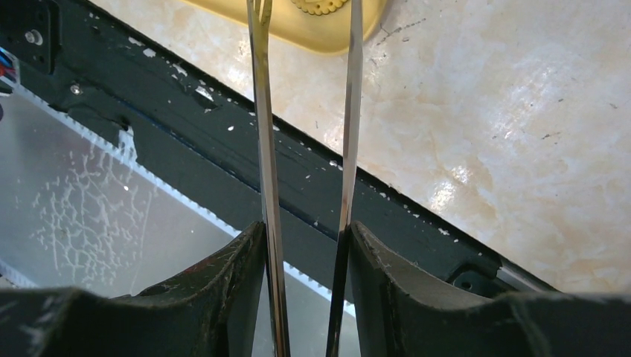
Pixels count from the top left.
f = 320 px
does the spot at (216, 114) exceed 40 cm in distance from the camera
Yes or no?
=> No
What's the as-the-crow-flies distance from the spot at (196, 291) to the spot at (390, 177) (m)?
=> That's roughly 0.196 m.
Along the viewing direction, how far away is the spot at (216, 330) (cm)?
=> The camera is 6.9 cm from the spot at (216, 330).
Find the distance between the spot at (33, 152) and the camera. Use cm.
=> I'd estimate 37.6 cm.
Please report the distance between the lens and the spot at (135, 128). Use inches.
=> The camera is 12.1 in from the spot at (135, 128).
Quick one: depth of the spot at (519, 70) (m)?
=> I'd say 0.190 m.
